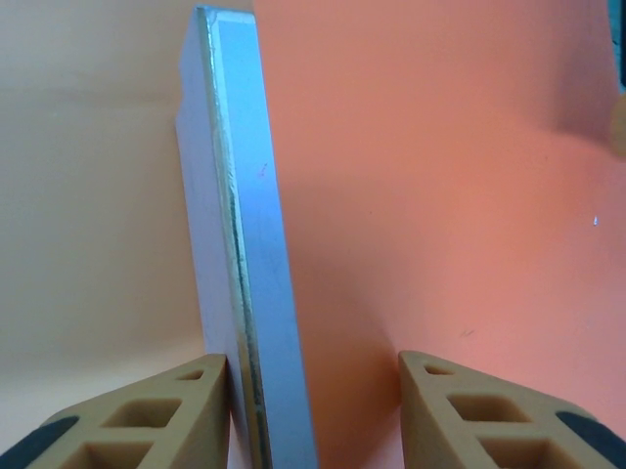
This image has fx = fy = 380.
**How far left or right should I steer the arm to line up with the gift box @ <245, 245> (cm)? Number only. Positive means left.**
1.2

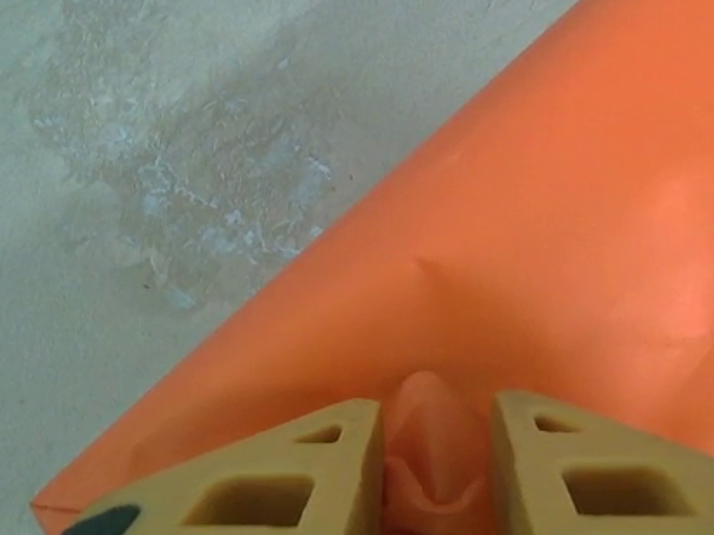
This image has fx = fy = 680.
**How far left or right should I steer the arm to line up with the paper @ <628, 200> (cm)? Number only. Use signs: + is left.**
-2.8

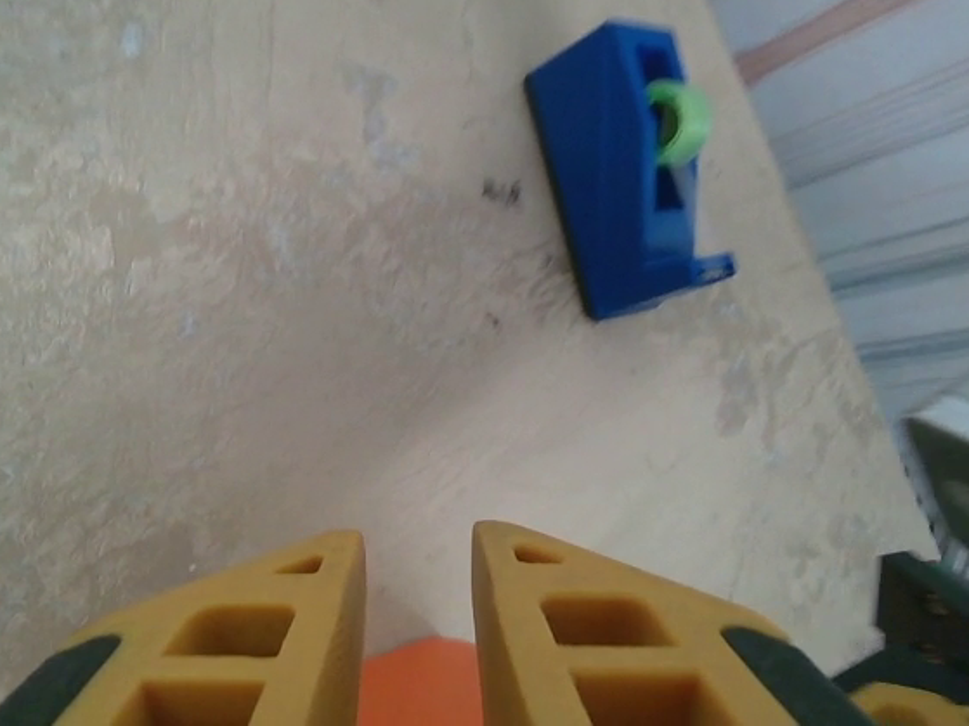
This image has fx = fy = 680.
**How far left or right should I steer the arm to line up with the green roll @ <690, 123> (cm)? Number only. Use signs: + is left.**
-14.4

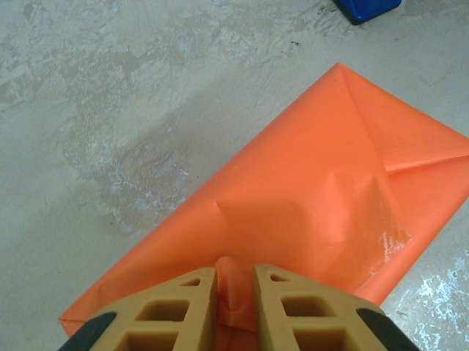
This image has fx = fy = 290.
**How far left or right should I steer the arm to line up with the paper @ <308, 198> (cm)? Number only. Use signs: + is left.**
-2.4

